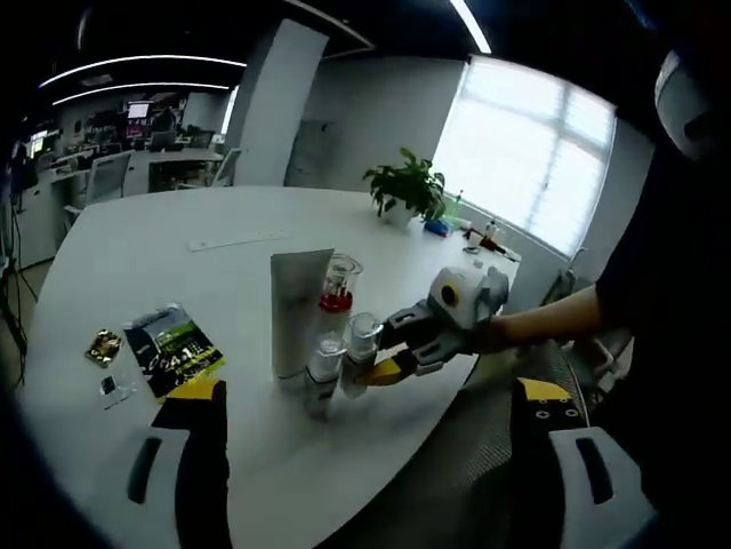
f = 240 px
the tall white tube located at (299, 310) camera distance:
8 in.
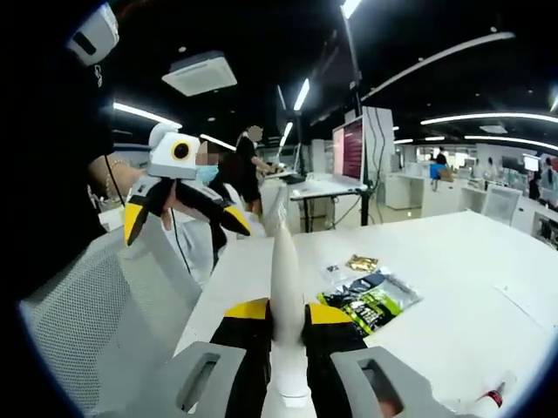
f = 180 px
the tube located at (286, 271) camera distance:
3 in.
